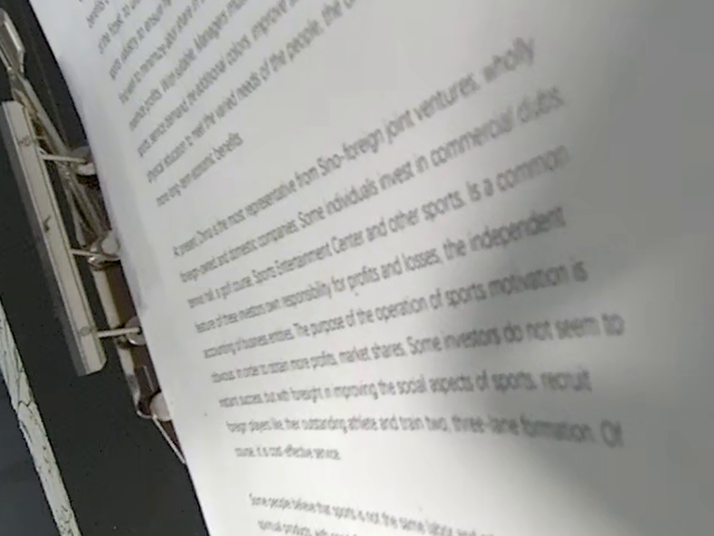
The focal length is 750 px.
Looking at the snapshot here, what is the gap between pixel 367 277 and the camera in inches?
5.07

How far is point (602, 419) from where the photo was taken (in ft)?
0.298

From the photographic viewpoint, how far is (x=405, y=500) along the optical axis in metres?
0.140

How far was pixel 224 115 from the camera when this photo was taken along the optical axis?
6.10 inches

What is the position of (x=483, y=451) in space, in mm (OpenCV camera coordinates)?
(20, 27, 114)

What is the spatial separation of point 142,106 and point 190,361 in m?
0.064

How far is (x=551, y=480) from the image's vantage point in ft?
0.337

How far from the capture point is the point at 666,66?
0.231ft

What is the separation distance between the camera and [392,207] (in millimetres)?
117

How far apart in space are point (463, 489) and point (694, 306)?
6.0 cm

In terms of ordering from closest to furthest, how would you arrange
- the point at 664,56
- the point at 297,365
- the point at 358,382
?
1. the point at 664,56
2. the point at 358,382
3. the point at 297,365

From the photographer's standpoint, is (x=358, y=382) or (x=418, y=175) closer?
(x=418, y=175)

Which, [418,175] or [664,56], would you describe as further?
[418,175]

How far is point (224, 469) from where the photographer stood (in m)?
0.214

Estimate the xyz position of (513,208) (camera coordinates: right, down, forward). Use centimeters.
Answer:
(2.0, -0.7, 9.4)

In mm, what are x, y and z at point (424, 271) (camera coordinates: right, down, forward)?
(11, 1, 115)

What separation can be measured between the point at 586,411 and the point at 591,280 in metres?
0.017

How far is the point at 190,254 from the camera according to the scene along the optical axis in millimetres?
193

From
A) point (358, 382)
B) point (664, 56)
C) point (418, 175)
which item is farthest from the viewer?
point (358, 382)

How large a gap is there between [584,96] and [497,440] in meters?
0.053
